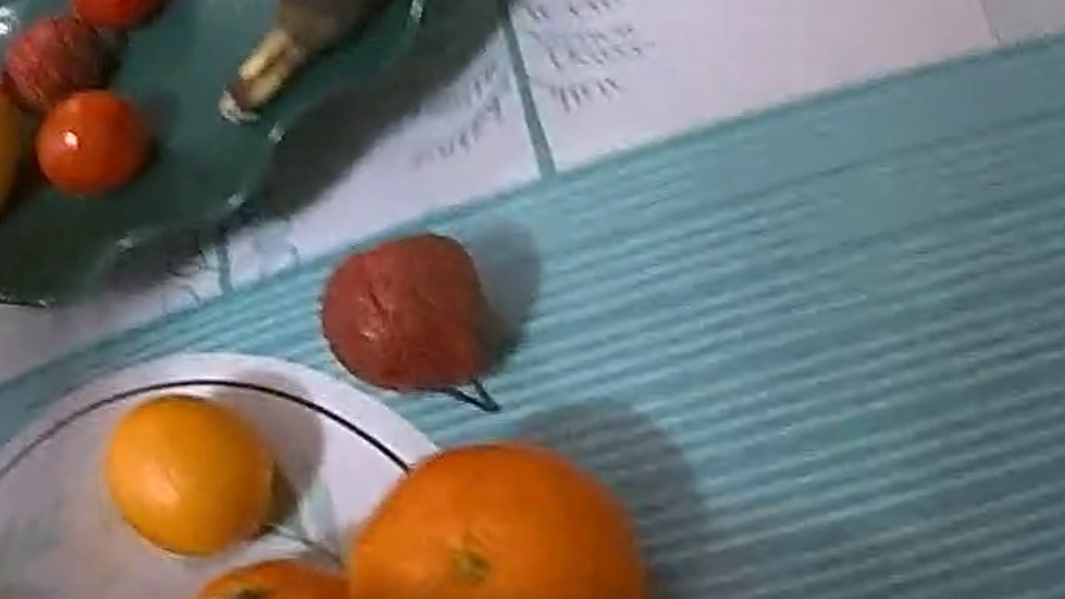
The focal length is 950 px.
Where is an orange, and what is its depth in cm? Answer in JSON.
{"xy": [500, 565], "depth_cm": 13.4}
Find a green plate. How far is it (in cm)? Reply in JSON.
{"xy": [47, 252], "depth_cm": 23.1}
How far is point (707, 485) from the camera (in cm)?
16.2
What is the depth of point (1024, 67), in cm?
16.1
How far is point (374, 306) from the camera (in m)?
0.17
